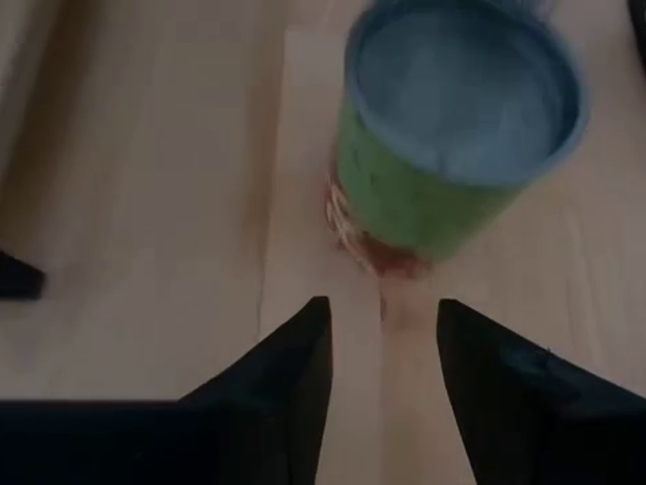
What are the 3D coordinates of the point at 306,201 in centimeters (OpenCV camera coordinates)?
(-0.7, -1.7, 18.6)

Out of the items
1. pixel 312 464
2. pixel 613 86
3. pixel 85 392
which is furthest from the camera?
pixel 613 86

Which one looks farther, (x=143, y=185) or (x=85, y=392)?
(x=143, y=185)

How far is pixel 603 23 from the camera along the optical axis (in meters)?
0.24

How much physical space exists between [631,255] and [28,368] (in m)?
0.25

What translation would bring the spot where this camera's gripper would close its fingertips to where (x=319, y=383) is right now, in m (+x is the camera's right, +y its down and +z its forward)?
(-0.018, 0.007, -0.023)

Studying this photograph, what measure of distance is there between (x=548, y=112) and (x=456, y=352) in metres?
0.07

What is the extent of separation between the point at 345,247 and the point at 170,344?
75mm

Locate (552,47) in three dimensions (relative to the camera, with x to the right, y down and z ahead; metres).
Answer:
(0.060, -0.051, 0.111)

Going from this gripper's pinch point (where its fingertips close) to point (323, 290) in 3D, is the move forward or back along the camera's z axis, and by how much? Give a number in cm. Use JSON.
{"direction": "forward", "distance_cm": 6.5}

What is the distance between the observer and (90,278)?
0.17 metres

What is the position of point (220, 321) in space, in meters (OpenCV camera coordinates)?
(-0.038, 0.030, 0.166)

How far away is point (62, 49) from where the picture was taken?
20.0cm

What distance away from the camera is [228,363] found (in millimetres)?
162

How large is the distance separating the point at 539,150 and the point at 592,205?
11.5 cm

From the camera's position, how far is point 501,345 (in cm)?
7.6

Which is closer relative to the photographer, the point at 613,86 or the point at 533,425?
the point at 533,425

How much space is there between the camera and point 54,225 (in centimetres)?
17.3

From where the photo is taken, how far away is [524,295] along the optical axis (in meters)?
0.18

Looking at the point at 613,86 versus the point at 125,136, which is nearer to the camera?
the point at 125,136

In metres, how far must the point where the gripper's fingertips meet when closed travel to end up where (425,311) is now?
0.07

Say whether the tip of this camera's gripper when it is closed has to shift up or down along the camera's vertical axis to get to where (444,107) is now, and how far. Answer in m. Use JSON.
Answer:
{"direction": "up", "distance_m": 0.056}

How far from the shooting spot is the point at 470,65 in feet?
0.38

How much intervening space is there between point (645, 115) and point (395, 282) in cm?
17.0

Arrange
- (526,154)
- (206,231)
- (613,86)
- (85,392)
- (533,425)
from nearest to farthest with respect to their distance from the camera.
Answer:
(533,425), (526,154), (85,392), (206,231), (613,86)

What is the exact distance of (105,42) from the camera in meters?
0.20

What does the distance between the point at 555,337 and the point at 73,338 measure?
187 mm
